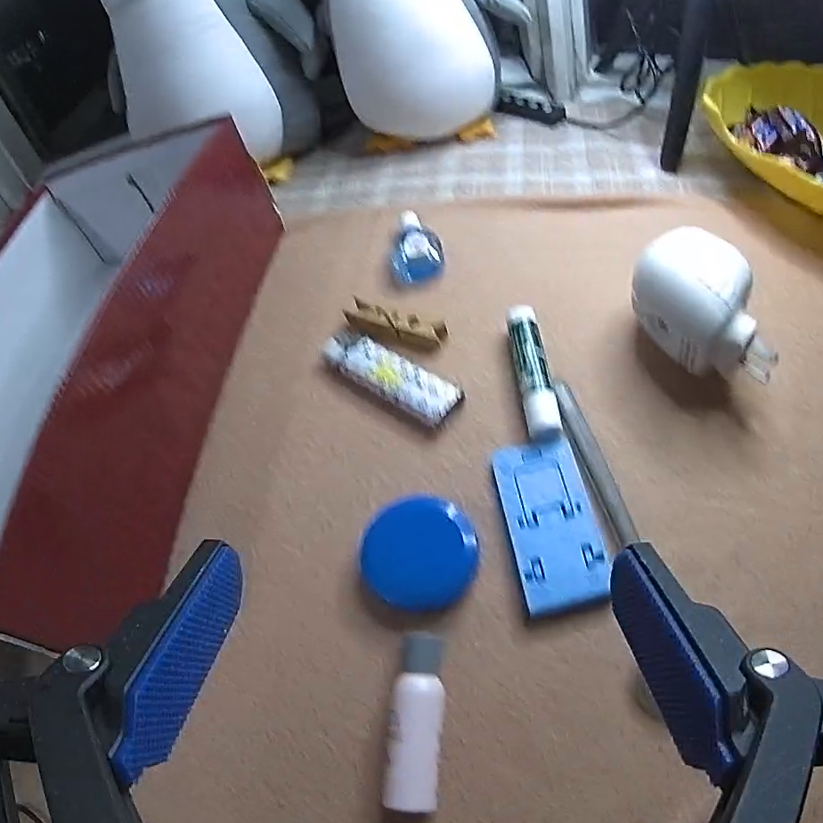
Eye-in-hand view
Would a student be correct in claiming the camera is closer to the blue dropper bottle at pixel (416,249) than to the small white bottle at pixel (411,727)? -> No
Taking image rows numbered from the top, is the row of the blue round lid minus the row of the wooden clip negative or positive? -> Positive
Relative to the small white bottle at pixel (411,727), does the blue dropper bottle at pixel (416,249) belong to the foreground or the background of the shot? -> The background
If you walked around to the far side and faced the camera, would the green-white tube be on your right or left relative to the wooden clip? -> Left
